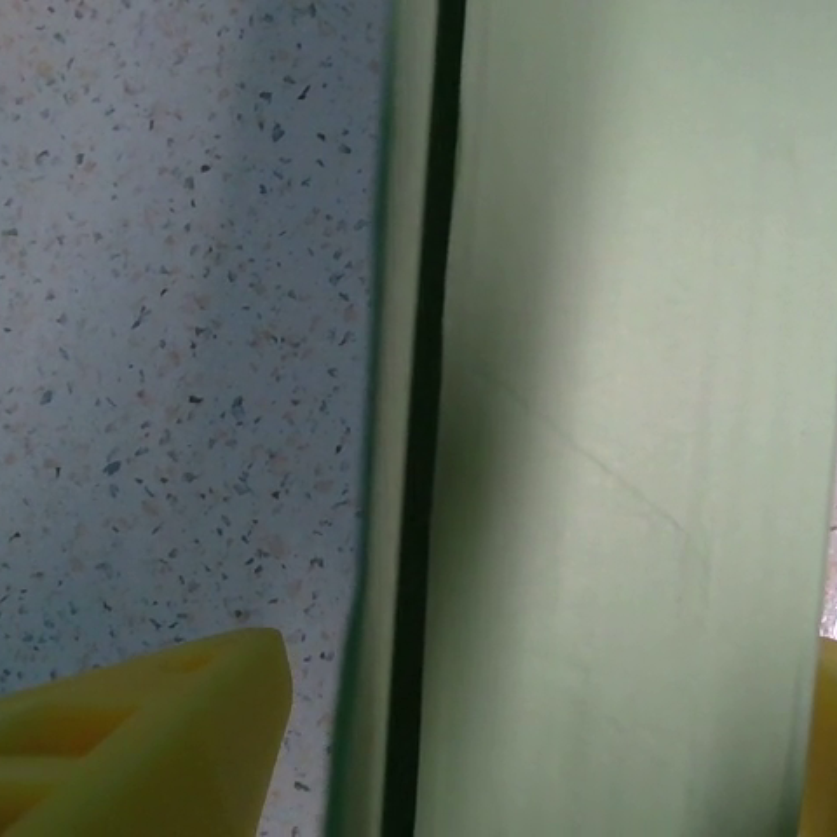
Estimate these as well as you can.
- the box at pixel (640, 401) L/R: Right.
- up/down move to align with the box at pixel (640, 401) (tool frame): 1.8 inches up.
